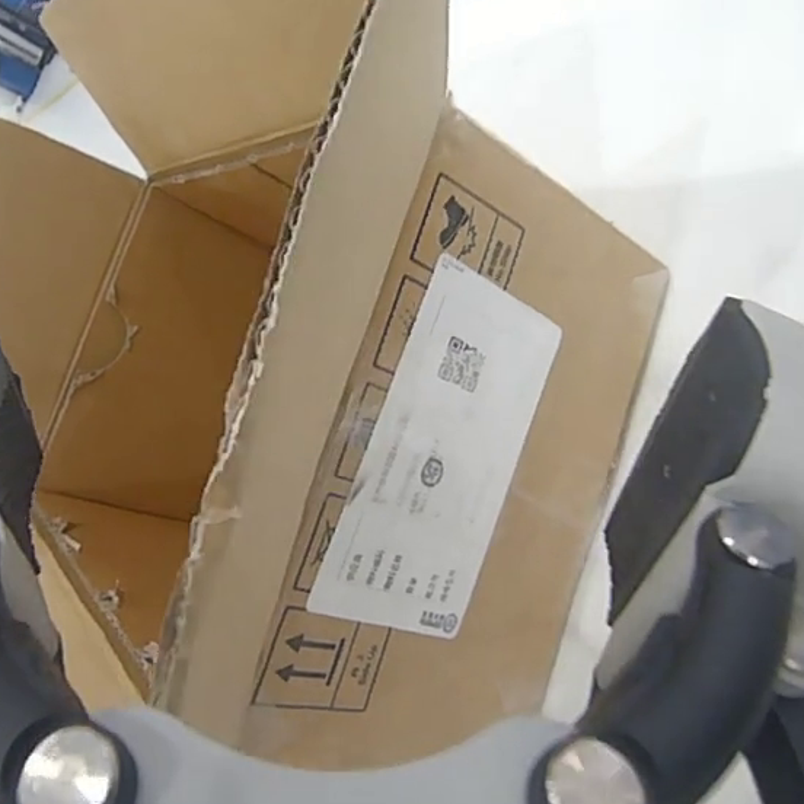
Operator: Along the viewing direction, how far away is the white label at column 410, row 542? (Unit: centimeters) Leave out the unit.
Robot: 23.9
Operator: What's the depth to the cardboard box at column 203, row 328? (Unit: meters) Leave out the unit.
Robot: 0.541
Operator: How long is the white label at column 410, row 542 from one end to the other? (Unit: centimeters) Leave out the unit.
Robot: 12.3
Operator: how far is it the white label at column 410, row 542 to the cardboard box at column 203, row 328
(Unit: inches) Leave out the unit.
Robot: 13.3
